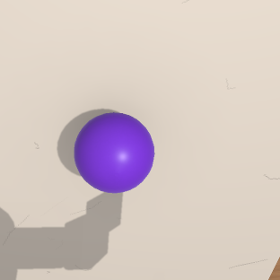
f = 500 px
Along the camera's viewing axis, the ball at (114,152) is 18.8 cm out.
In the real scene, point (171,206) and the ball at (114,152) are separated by 6.6 cm, point to point.
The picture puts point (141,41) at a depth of 20.0 cm.
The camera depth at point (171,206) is 24.2 cm.
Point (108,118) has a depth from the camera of 19.6 cm.
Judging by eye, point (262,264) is 26.7 cm from the camera.
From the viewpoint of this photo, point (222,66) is 21.0 cm away.
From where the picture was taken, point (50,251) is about 24.8 cm away.
